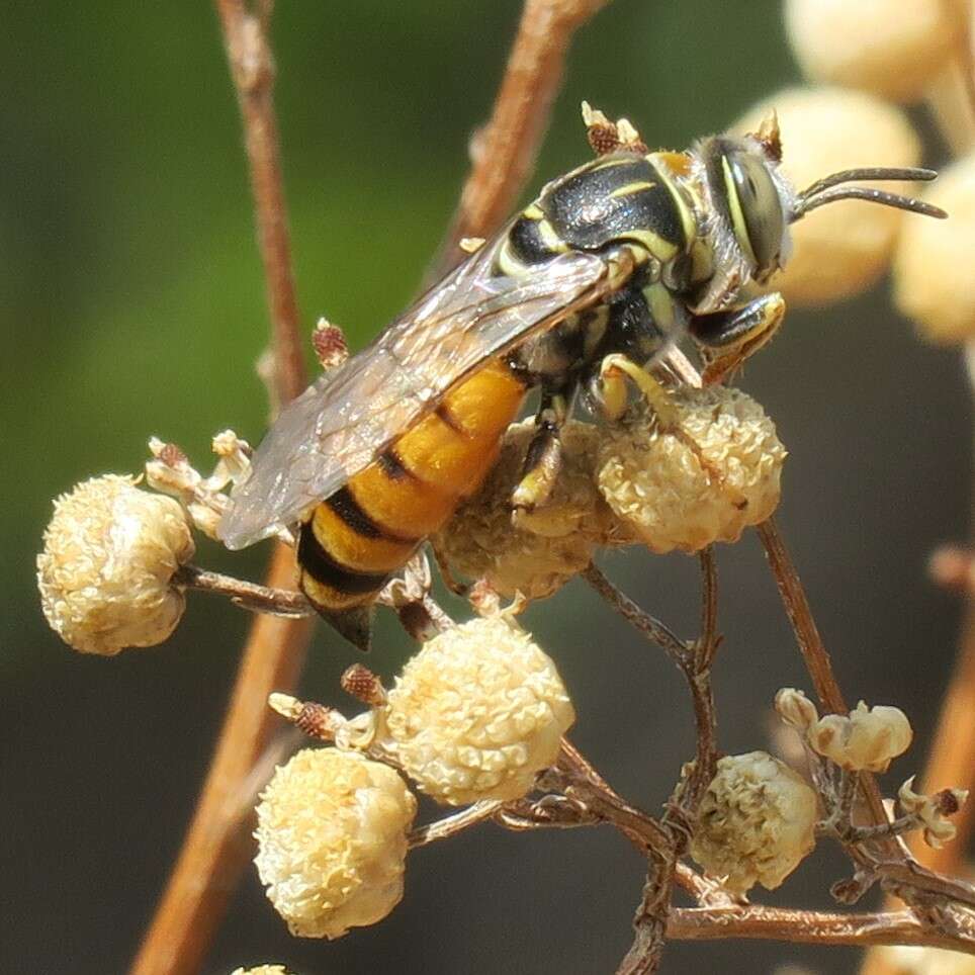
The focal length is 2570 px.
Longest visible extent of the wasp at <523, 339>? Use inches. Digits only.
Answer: 0.6
